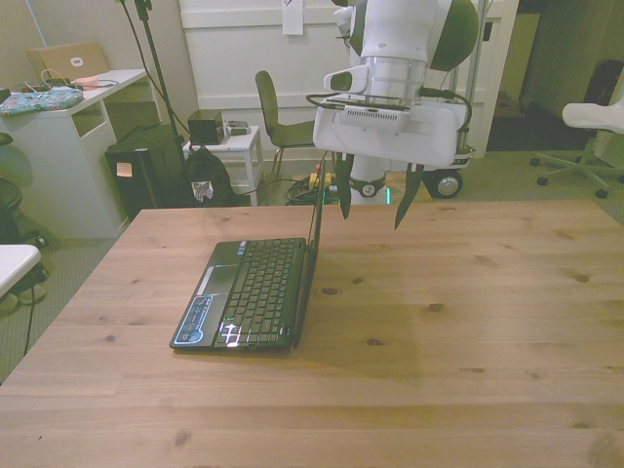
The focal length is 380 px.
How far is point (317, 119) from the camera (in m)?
0.542
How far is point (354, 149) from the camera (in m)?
0.537
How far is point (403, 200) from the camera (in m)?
0.534
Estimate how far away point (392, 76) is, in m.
0.466
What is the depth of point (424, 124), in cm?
49.1
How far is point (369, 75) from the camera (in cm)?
47.9
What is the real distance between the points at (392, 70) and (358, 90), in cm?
4.9
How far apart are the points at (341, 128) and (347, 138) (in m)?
0.017
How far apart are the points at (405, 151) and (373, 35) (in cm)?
14.7
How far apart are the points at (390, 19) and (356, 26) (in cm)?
7.9
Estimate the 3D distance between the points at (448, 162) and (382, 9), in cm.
20.0
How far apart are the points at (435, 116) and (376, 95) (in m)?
0.078
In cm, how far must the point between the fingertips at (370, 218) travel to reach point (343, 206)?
4.5
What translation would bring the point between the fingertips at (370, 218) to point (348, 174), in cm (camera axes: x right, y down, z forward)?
-3.5, -6.5, -1.6
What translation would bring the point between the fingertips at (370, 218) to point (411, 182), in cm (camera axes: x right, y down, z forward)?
4.8, -4.7, -5.0
